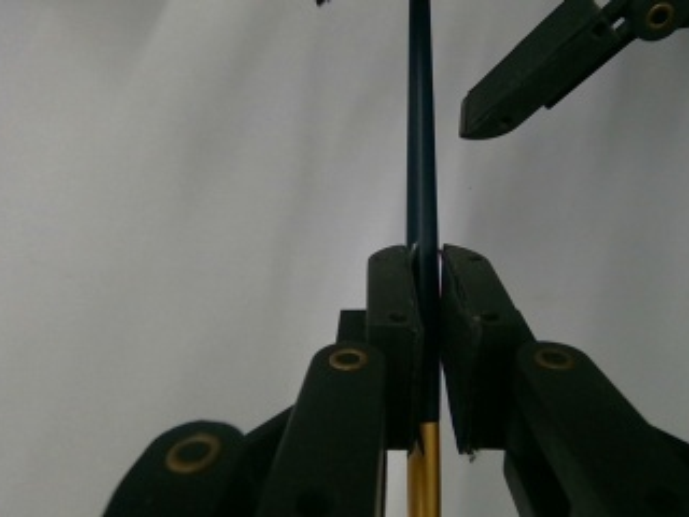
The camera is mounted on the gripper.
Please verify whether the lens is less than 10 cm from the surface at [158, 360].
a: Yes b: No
b
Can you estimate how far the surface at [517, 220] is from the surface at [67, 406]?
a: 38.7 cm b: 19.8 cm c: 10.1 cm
b
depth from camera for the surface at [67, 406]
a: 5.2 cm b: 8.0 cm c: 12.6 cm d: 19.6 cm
d
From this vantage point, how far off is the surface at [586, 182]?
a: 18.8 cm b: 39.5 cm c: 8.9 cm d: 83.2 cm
a
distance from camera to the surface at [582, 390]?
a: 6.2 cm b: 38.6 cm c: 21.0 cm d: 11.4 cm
a
